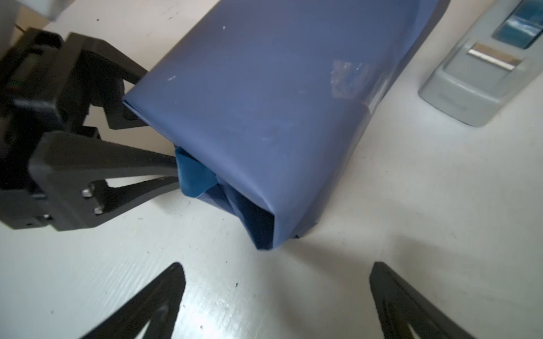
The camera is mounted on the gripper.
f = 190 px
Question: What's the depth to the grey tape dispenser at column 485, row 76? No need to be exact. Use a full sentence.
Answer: The camera sees the grey tape dispenser at column 485, row 76 at a depth of 123mm.

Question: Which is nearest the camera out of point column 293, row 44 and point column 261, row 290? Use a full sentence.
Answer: In this photo, of point column 293, row 44 and point column 261, row 290, the one closer to the camera is point column 293, row 44.

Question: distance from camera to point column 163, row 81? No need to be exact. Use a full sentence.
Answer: The range from the camera to point column 163, row 81 is 114mm.

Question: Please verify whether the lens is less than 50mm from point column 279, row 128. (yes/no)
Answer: No.

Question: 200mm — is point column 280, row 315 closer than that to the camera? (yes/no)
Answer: Yes.

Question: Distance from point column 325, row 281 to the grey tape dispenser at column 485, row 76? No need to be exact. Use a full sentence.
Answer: As the crow flies, the grey tape dispenser at column 485, row 76 to point column 325, row 281 is 165mm.

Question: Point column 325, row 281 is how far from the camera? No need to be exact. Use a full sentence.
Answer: From the viewpoint of this photo, point column 325, row 281 is 127mm away.

